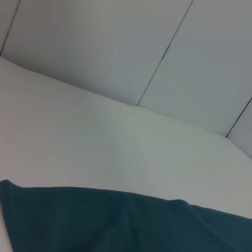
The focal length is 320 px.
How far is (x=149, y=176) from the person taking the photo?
593 millimetres

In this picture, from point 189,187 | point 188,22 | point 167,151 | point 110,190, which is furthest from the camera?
point 188,22

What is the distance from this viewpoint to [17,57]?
2.578 feet

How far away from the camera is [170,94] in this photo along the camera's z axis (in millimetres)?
982

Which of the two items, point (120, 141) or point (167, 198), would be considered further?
point (120, 141)

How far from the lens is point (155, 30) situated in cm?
86.1

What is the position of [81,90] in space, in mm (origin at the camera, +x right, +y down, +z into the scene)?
(-118, -96, 857)

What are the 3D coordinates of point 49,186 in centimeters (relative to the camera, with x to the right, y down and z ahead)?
(-10.2, 8.1, 43.2)

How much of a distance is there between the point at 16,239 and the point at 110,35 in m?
0.61

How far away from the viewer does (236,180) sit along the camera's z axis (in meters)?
0.80

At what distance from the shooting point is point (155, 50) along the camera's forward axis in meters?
0.89

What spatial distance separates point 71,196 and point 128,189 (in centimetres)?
11.9

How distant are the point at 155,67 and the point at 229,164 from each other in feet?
1.12

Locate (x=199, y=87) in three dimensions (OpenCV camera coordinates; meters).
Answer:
(0.231, -0.121, 1.002)

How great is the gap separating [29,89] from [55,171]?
0.29m

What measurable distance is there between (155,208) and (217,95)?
0.63 m

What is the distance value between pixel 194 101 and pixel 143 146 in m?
0.39

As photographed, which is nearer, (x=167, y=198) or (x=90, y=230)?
(x=90, y=230)

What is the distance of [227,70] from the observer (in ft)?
3.28

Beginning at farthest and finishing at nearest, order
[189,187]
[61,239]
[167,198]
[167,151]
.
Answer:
1. [167,151]
2. [189,187]
3. [167,198]
4. [61,239]

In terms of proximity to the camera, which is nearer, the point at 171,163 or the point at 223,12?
the point at 171,163

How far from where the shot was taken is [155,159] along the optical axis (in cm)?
67.9

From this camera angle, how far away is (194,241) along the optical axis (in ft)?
1.55
